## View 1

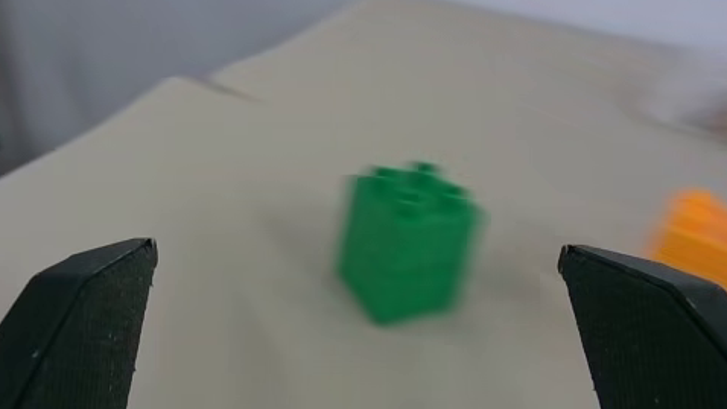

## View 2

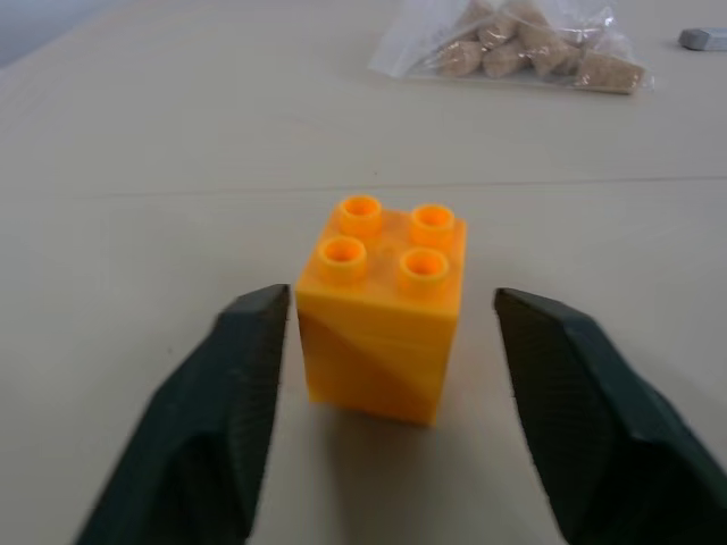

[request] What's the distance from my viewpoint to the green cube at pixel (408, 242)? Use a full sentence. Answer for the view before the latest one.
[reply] As far as I can tell, the green cube at pixel (408, 242) is 19.1 centimetres from the camera.
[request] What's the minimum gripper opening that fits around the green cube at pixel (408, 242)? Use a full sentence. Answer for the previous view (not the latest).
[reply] Edge to edge, the green cube at pixel (408, 242) spans 4.6 centimetres.
